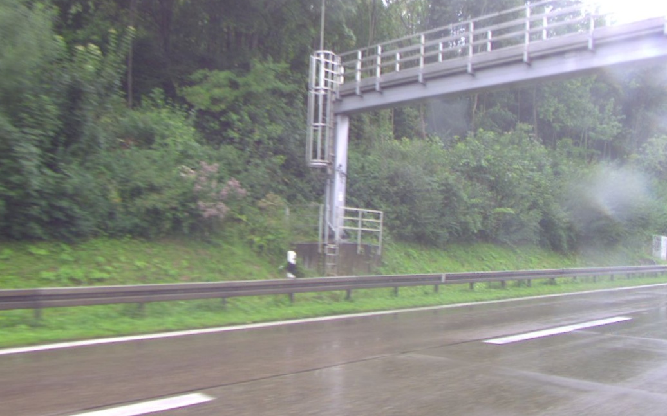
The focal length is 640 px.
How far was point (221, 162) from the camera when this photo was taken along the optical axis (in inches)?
771

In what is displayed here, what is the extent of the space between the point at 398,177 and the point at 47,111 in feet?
49.7

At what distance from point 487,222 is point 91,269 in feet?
65.4

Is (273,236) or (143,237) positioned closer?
(143,237)

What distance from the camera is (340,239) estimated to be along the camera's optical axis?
66.9 ft

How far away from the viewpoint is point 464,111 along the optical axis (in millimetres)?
55116

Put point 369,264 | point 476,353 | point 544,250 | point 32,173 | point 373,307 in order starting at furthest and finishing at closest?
point 544,250 → point 369,264 → point 373,307 → point 32,173 → point 476,353

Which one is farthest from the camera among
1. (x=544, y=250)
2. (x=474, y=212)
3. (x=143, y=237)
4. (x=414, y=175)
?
(x=544, y=250)

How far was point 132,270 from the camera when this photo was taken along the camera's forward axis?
15053mm

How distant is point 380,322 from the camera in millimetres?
12372

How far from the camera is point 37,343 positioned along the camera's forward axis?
8676mm

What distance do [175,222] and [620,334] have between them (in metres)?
11.0

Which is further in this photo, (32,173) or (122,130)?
(122,130)

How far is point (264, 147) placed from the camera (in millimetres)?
23231

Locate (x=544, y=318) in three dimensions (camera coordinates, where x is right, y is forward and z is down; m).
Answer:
(4.23, 13.88, 2.20)

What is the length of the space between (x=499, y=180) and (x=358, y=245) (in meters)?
14.2

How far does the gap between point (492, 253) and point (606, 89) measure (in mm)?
41904

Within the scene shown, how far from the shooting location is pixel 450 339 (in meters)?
10.5

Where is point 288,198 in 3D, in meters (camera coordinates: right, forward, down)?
(-1.64, 22.80, -0.32)

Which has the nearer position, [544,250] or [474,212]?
[474,212]

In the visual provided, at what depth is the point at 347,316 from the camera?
43.1 ft

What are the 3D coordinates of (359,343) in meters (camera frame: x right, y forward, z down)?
(0.38, 9.78, 1.97)

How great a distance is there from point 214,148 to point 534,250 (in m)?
18.5
